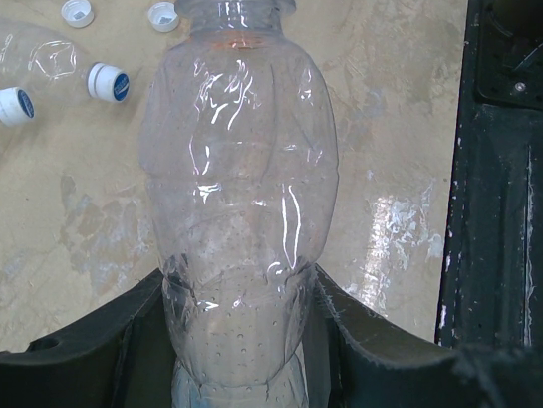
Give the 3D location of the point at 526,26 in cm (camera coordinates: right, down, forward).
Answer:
(23.5, -16.4, 35.9)

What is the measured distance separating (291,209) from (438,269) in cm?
26.3

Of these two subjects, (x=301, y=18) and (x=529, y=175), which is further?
(x=301, y=18)

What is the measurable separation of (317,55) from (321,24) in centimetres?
4.0

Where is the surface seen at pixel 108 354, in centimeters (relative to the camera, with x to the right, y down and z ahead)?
(-3.0, 2.7, 6.9)

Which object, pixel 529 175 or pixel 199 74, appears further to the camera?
pixel 529 175

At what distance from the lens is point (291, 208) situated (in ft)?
0.307

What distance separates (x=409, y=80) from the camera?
37.8 centimetres

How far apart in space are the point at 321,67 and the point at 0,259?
13.23 inches

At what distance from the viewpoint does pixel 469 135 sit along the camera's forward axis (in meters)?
0.355

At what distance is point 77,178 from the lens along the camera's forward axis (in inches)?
13.45

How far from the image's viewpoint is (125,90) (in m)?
0.341

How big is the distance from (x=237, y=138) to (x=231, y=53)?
0.069ft

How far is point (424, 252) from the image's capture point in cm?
32.1

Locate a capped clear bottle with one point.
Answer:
[39, 59]

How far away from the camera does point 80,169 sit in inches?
13.56

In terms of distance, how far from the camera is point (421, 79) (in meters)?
0.378

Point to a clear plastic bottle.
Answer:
(238, 159)

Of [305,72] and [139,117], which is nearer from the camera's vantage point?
[305,72]
